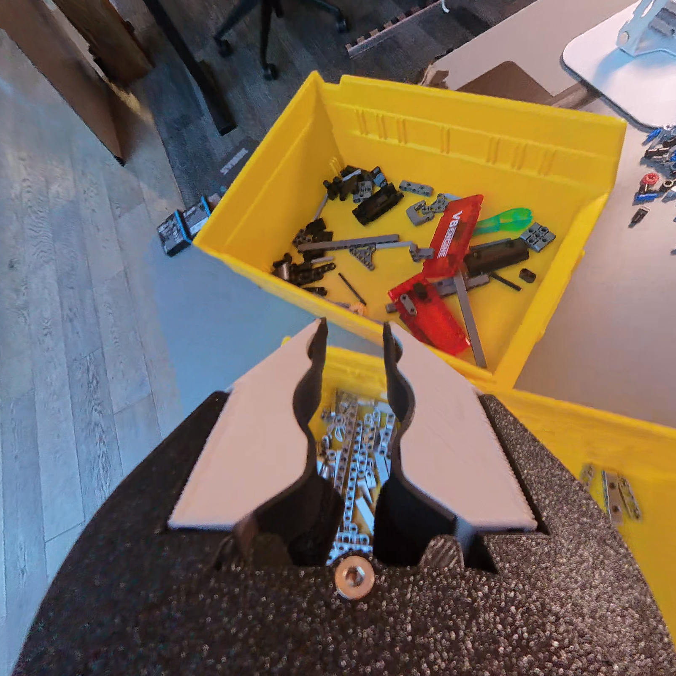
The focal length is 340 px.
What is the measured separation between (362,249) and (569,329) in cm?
21.8

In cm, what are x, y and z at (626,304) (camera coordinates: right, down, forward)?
(25.3, -2.9, 28.3)

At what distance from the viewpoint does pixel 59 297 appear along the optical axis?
5.162ft

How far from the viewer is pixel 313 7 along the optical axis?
1.768 m

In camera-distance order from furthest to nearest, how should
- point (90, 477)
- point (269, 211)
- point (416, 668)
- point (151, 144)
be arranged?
point (151, 144) → point (90, 477) → point (269, 211) → point (416, 668)

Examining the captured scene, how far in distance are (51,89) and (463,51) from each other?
2854 mm

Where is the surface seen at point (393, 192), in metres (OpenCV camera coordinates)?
(0.065, -0.162, 0.394)

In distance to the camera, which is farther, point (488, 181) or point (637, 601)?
point (488, 181)

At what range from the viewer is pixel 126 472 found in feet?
3.784

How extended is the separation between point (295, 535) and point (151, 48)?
9.237 feet

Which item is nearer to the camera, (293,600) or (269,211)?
(293,600)

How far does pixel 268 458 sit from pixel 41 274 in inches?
82.33

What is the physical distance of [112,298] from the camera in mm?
1467

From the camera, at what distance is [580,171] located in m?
0.275

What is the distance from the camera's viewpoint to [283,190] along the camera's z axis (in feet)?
1.231

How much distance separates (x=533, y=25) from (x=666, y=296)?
380 mm

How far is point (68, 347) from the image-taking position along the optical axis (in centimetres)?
144.5

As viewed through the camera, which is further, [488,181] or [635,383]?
[488,181]

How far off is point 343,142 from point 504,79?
0.687 feet

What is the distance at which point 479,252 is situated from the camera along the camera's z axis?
331 millimetres

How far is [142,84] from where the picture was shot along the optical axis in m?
2.000

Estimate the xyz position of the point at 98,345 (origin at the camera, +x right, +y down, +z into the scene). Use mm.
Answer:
(-926, 40, 1396)

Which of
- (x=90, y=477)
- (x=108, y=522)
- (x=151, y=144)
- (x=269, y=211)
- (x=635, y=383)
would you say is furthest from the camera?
(x=151, y=144)
